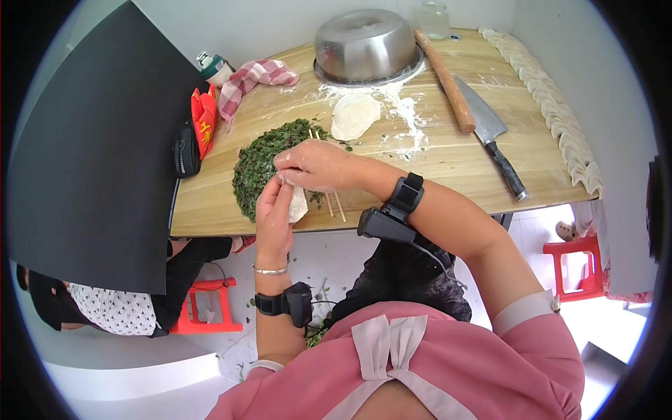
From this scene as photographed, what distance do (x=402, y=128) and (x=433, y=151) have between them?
0.075 metres

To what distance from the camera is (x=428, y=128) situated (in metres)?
0.355

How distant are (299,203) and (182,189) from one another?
448mm

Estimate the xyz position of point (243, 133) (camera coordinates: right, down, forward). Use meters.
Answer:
(-0.234, -0.196, 0.492)

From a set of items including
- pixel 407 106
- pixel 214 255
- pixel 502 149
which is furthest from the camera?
pixel 214 255

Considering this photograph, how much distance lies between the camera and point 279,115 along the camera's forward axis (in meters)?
0.472

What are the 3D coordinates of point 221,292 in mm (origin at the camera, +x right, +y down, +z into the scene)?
(-636, 463, 1031)

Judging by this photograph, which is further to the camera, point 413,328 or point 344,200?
point 344,200

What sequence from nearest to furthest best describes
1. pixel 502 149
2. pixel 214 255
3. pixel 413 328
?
pixel 413 328, pixel 502 149, pixel 214 255

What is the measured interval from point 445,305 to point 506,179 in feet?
0.911

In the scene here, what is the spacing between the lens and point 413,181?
0.838 feet

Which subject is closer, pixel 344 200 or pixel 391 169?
pixel 391 169

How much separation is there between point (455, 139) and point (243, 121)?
505 millimetres

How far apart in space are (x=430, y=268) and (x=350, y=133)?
12.59 inches

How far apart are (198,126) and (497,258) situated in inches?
25.22

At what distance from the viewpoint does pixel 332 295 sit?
1.025 metres

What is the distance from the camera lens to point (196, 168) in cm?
49.8

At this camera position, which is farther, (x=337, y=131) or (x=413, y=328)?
(x=337, y=131)

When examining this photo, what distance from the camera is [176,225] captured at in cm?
48.2

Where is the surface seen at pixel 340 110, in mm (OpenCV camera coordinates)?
(12, -206, 411)

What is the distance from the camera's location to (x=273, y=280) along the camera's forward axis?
31.1cm

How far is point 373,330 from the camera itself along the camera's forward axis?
0.264 meters

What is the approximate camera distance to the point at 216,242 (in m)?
0.893
